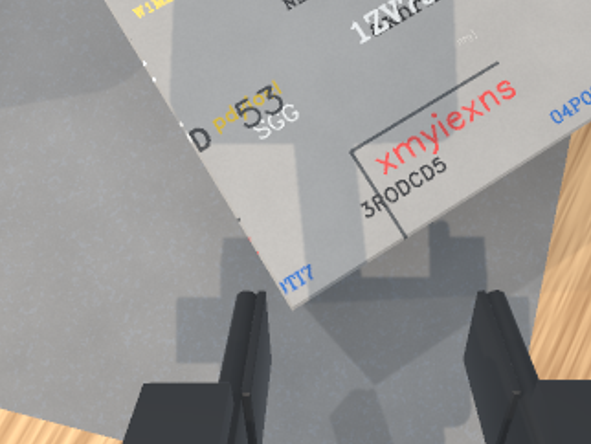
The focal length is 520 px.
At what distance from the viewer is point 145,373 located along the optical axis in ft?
0.585

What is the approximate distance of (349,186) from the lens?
5.21 inches

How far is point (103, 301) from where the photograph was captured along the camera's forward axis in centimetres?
18.2

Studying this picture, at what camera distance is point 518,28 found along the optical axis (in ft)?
0.442

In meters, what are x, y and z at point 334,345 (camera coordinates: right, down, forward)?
(0.014, 0.041, 0.175)

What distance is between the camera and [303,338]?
6.94 inches

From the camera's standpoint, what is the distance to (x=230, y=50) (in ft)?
0.455

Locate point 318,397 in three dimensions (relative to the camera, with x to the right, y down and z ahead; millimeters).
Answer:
(8, 57, 174)

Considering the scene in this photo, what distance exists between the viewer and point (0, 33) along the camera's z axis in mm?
196

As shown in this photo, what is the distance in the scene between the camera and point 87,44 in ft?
0.635

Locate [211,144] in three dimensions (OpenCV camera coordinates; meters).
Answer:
(-0.021, -0.020, 0.136)

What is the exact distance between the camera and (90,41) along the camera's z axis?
0.194m
